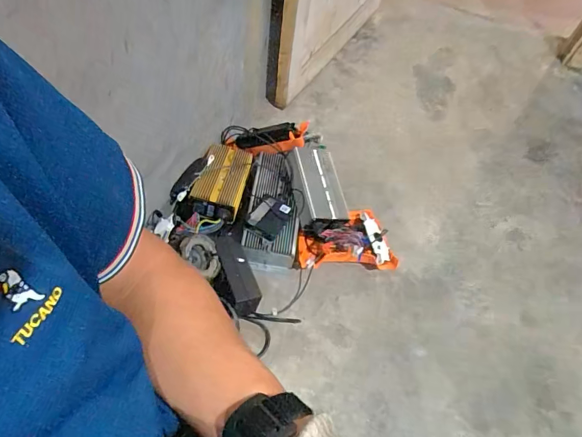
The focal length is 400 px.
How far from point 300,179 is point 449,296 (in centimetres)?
48.7

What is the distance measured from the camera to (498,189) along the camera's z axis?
124.5 cm

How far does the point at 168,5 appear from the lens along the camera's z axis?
0.767m

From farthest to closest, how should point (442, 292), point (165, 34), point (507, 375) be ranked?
point (442, 292) → point (507, 375) → point (165, 34)

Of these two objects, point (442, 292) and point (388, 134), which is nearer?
point (442, 292)

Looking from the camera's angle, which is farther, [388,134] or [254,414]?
[388,134]

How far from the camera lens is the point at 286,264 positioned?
1033 mm

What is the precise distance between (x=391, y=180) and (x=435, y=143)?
8.85 inches

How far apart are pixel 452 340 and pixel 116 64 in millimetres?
925

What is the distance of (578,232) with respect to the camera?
1.165 m

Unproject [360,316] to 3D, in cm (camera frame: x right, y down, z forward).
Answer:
(16.8, 24.1, 99.2)

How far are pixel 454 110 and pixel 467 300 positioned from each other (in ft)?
2.257

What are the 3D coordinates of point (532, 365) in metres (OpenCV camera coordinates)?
(0.559, 0.342, 0.962)

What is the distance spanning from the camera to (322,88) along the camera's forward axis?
4.641 feet

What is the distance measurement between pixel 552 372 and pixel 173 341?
999 millimetres

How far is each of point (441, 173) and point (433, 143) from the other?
0.128 metres

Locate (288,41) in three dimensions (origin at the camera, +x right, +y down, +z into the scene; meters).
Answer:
(-0.009, -0.516, 1.166)

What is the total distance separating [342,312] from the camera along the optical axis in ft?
3.267

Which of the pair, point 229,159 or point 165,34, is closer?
point 165,34

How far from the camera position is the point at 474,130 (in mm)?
1344

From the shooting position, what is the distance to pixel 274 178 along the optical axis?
109.2 centimetres

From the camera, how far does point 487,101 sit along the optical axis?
1405 mm

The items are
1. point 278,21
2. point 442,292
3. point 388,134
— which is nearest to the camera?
point 442,292
